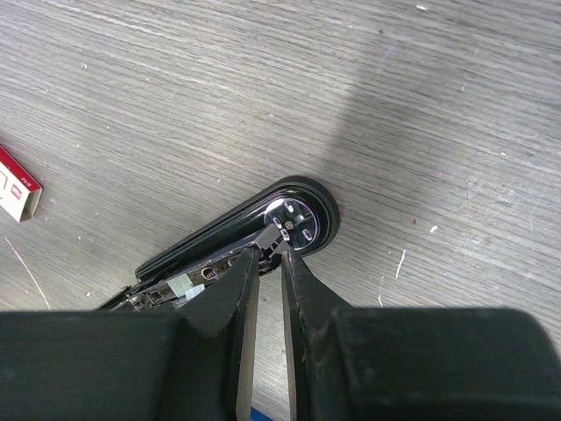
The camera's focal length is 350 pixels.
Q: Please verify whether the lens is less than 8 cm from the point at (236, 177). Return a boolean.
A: false
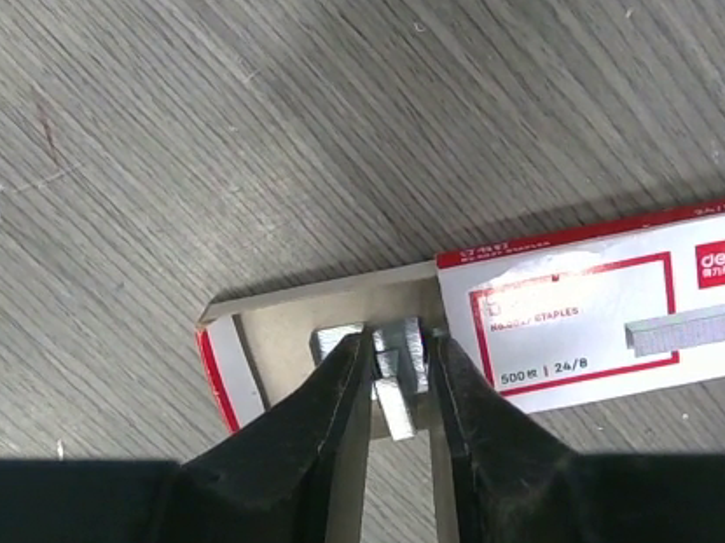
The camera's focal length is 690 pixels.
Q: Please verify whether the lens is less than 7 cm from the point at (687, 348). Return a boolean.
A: false
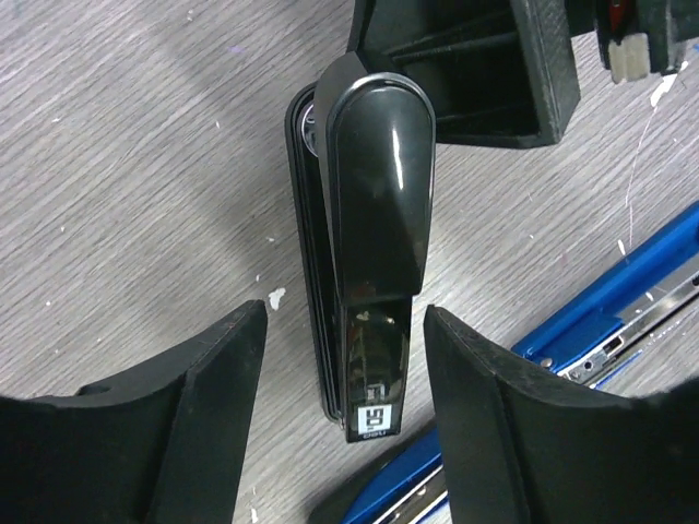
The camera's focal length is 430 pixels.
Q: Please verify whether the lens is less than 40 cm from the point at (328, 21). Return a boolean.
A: true
